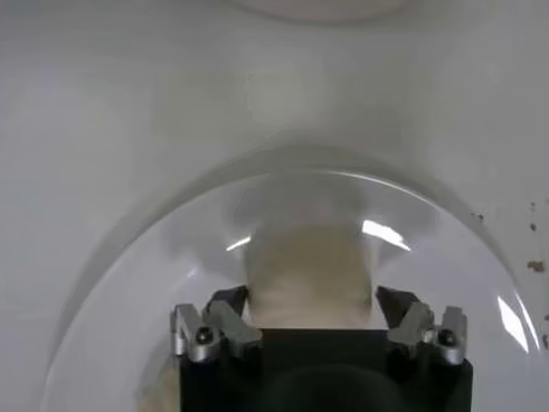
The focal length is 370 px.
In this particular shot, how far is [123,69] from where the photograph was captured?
0.819ft

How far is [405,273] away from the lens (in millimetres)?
245

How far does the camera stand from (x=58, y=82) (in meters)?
0.246

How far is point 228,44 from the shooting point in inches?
10.09

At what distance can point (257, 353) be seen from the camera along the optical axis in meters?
0.148

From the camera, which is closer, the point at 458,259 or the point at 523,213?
the point at 458,259

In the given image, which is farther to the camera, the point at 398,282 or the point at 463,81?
the point at 463,81

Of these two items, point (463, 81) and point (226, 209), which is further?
point (463, 81)

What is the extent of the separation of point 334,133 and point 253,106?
0.060 metres

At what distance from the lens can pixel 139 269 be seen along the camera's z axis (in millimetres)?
226

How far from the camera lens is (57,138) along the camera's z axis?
0.797 feet

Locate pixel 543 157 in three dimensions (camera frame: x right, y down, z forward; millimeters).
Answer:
(209, -38, 270)

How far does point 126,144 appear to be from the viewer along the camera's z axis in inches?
9.67

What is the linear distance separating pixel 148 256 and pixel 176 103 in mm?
103

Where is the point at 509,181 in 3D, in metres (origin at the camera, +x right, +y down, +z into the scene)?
(0.178, -0.018, 0.266)

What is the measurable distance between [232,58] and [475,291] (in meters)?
0.233

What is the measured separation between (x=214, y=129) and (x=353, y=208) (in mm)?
108
